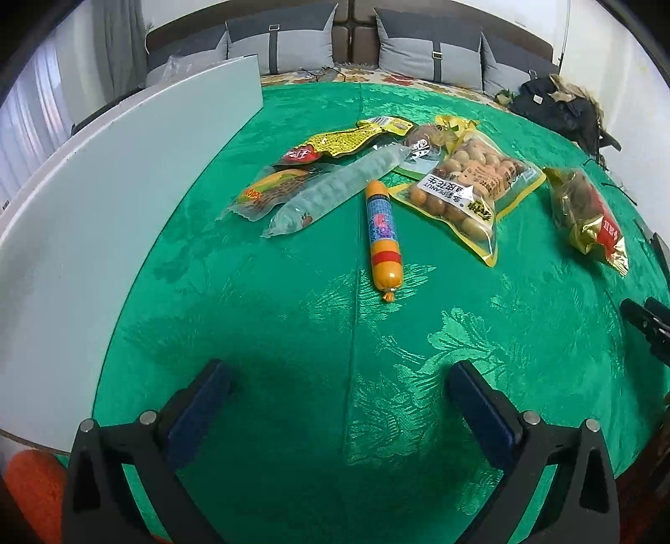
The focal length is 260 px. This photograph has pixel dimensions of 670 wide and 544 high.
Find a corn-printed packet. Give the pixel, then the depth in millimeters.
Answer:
[268,193], 157 millimeters

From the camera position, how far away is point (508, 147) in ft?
0.92

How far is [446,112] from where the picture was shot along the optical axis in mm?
344

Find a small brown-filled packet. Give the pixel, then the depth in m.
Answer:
(423,140), 0.216 m

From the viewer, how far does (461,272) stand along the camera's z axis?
0.14 meters

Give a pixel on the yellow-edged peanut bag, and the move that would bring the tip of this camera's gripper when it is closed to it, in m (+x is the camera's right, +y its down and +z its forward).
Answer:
[469,188], offset (0.094, -0.105, 0.027)

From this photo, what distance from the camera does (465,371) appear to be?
9.5 cm

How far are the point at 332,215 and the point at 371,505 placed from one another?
16.9 cm

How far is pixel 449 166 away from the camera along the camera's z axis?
172mm

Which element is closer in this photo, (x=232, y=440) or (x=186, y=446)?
(x=186, y=446)

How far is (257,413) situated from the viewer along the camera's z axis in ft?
0.33

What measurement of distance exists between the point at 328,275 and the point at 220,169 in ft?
0.57

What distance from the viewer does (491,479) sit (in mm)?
79

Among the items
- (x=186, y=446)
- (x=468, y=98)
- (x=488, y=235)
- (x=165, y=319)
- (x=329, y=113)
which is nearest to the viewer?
(x=186, y=446)

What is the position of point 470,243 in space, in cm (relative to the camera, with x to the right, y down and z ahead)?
(8.8, -2.9, 15.3)

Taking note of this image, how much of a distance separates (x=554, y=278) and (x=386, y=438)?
166 mm

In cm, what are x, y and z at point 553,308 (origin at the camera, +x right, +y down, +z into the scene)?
(14.6, 1.5, 12.9)

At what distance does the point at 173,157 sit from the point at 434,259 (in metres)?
0.22

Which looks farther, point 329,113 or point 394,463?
point 329,113

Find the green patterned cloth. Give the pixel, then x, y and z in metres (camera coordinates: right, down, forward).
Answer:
[293,335], at (-0.022, 0.023, 0.123)

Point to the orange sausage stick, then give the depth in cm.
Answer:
(383,237), 14.0 cm

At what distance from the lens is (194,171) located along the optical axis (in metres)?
0.20

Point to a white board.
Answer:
(105, 201)
